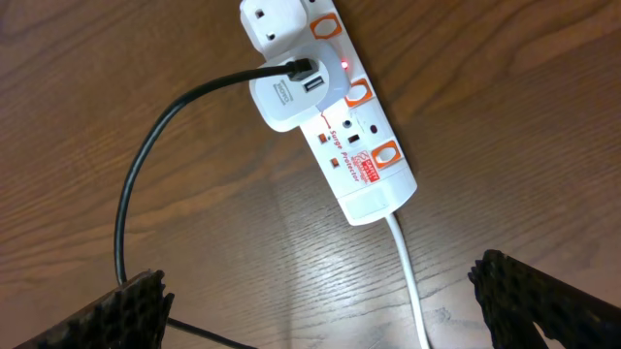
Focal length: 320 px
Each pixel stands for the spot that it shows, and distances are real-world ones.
Please give distance of point (324, 152) from point (223, 162).
~0.105 meters
What's the distance from my viewpoint to point (282, 249)?
It's 0.316 meters away.
Camera-to-point (143, 295) range?
Roughly 0.087 meters.
Checking: how far is point (62, 17) from my camera right now?
It's 0.294 meters away.
Depth estimate for point (324, 152), please.
Looks like 0.257 meters.
